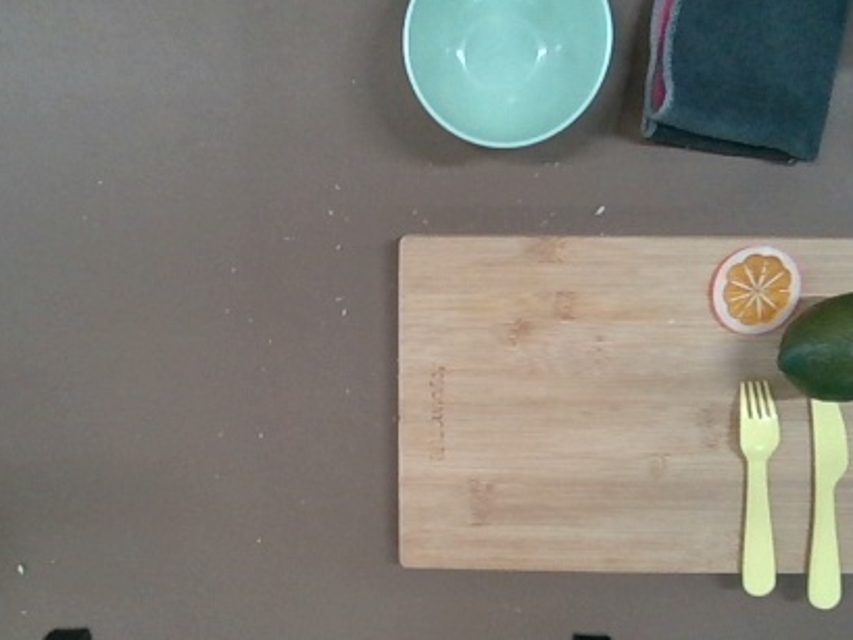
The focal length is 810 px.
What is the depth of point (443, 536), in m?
0.580
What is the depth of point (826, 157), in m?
0.520
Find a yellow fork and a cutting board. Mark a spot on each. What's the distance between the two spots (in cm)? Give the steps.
Yellow fork: at (760, 434), depth: about 53.9 cm
Cutting board: at (570, 372), depth: about 54.6 cm
Difference in the image plane: about 13.3 cm
Depth difference = 54.6 - 53.9 = 0.7 cm
Distance = sqrt(difference in the image plane^2 + depth difference^2) = sqrt(13.3^2 + 0.7^2) = 13.3 cm
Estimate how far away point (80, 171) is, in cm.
54.8
